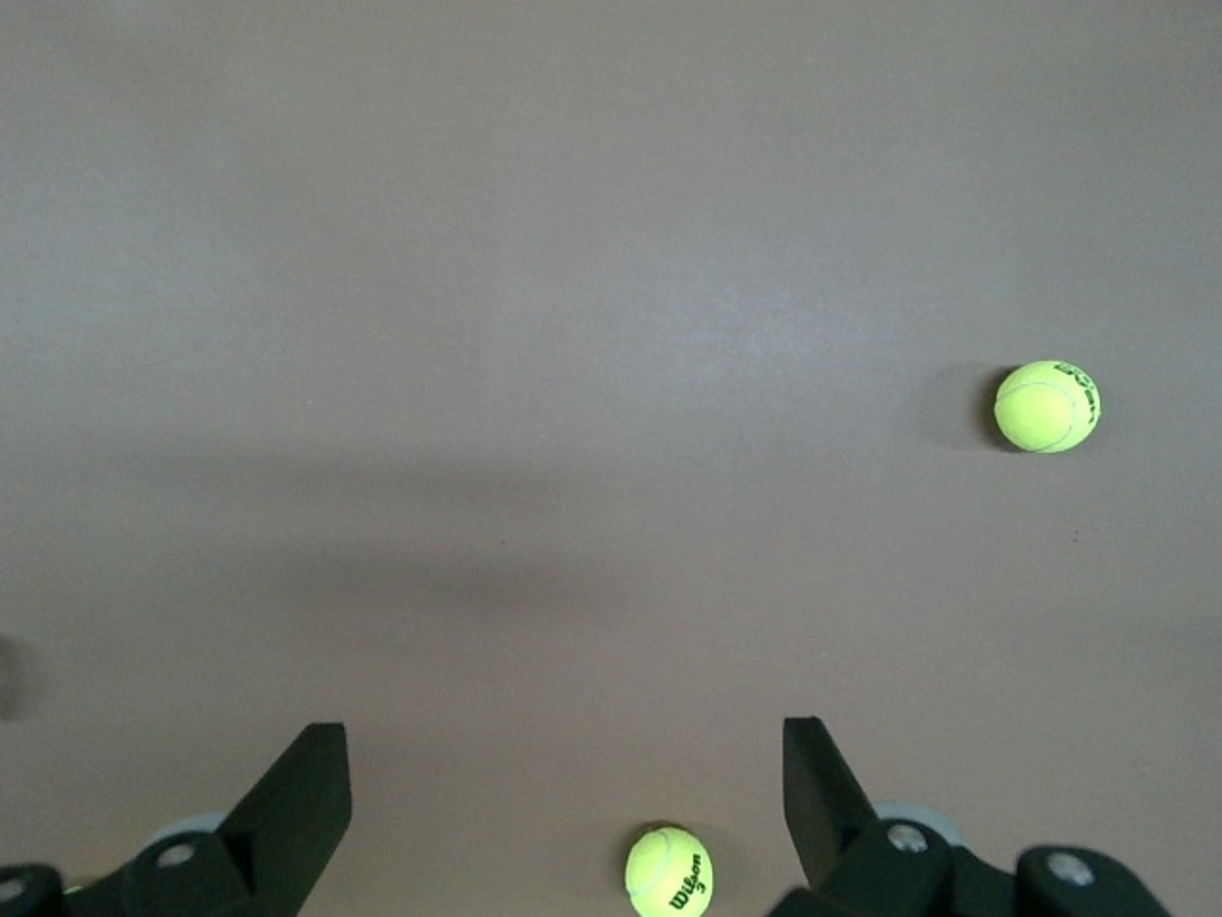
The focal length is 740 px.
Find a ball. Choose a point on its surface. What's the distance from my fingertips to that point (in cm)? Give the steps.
Where the fingertips would meet: at (567, 730), depth ≈ 16.4 cm
Ball: at (1051, 405), depth ≈ 50.7 cm
Forward = object depth - fingertip depth = 50.7 - 16.4 = 34.3 cm
Right of the fingertips ≈ 31.2 cm
Down from the fingertips ≈ -9.8 cm
Total distance = √(forward² + right² + down²) = √(34.3² + 31.2² + (-9.8)²) = 47.4 cm
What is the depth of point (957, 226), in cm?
54.1
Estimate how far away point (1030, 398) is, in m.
0.51
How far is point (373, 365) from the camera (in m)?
0.55
